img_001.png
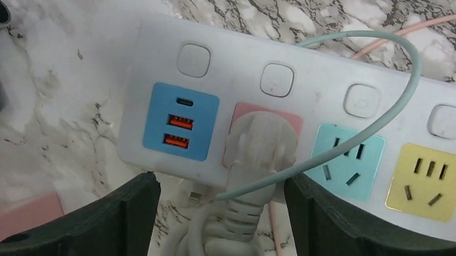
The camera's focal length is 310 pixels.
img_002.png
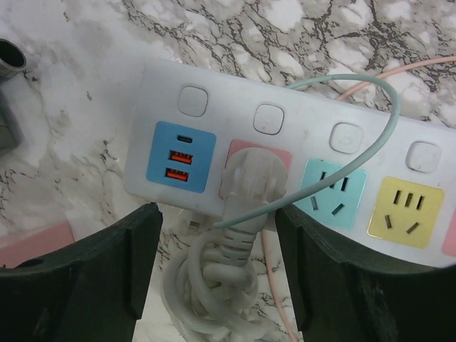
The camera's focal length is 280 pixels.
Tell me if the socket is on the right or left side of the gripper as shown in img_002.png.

Right.

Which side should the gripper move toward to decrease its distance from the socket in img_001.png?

Right.

